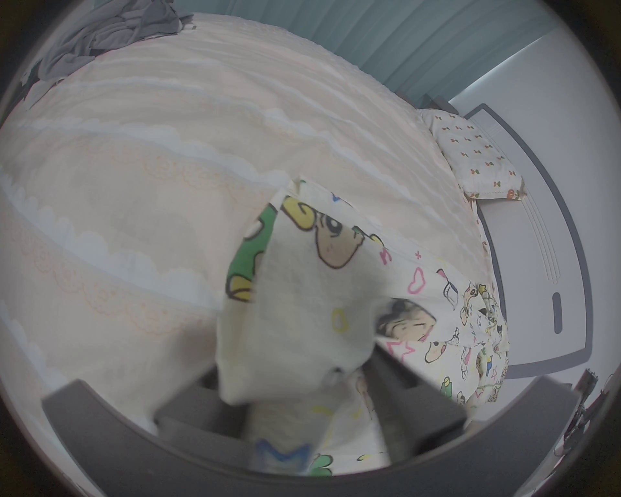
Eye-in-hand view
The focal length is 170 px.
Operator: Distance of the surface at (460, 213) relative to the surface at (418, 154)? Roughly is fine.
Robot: 0.20 metres or so.
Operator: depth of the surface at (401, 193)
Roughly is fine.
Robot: The depth is 0.18 metres.
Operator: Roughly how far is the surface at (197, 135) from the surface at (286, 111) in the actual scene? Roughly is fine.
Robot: Looks like 0.09 metres.
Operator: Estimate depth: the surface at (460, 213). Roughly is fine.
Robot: Estimated at 0.35 metres.
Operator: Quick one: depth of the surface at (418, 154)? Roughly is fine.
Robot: 0.31 metres or so.
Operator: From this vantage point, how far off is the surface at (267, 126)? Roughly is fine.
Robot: 0.12 metres from the camera.
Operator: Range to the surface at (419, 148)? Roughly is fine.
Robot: 0.35 metres or so.
